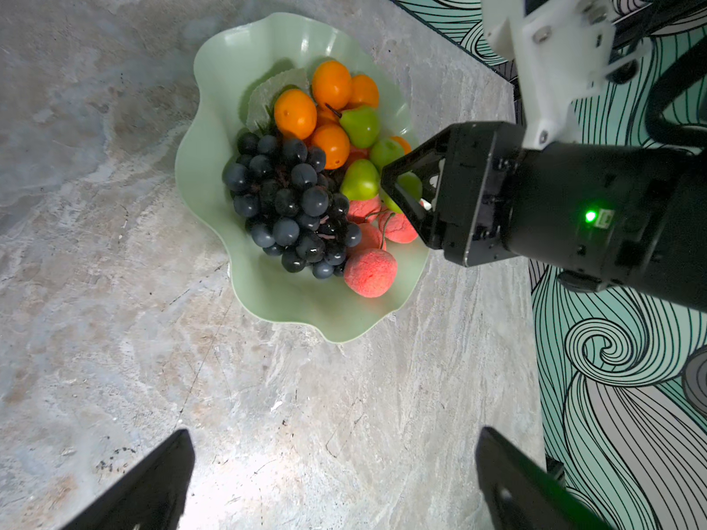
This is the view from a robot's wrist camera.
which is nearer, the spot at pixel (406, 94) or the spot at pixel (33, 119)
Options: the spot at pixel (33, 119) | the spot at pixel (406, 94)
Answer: the spot at pixel (33, 119)
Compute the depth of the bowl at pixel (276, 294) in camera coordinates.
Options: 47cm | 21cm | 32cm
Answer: 21cm
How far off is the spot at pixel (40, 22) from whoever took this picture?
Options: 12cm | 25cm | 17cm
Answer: 17cm
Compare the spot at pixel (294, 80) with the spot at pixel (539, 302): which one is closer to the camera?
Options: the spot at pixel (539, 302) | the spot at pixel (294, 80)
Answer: the spot at pixel (294, 80)
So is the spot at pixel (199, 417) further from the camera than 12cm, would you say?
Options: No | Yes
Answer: Yes
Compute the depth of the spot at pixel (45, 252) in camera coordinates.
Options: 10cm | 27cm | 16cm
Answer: 16cm
